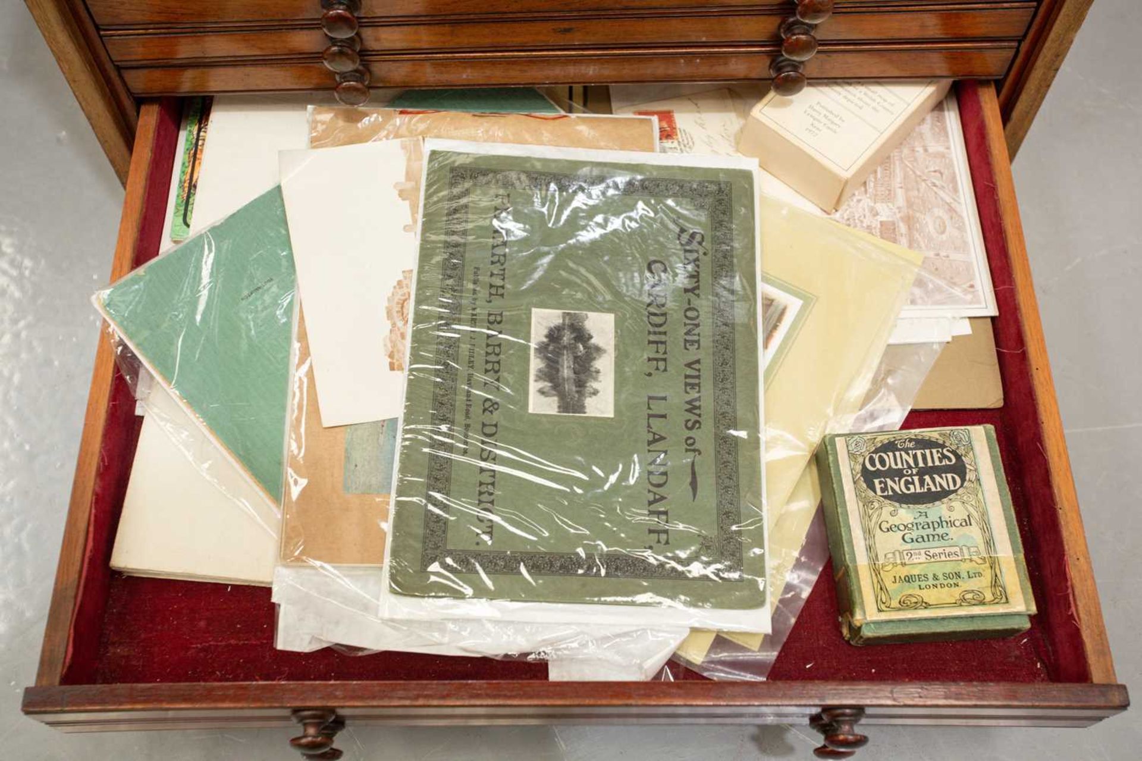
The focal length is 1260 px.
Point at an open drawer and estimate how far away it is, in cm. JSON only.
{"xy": [320, 690], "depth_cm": 61.1}
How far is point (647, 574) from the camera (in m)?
0.647
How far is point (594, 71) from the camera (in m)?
0.701
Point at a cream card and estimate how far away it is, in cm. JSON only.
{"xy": [353, 273], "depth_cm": 69.8}
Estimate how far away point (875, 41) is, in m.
0.688
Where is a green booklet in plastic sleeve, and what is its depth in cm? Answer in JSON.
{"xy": [585, 381], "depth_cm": 67.6}
